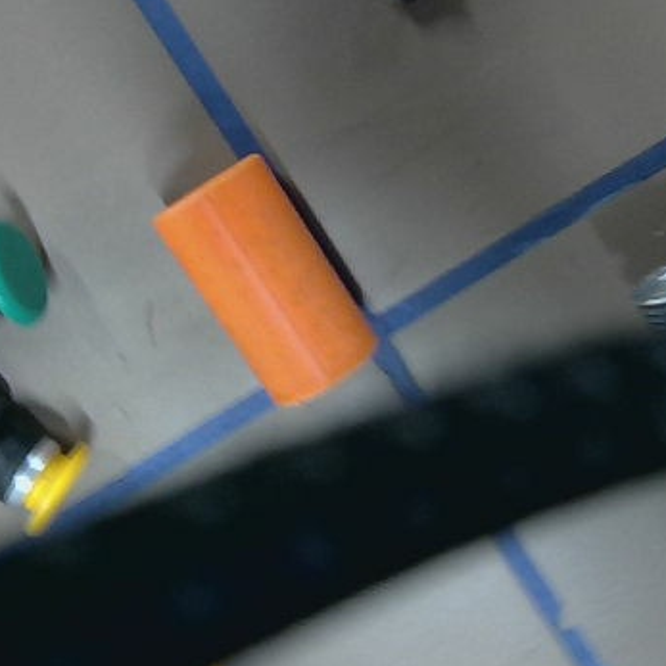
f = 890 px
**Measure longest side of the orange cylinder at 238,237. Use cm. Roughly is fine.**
8 cm

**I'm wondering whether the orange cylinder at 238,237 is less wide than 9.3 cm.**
yes

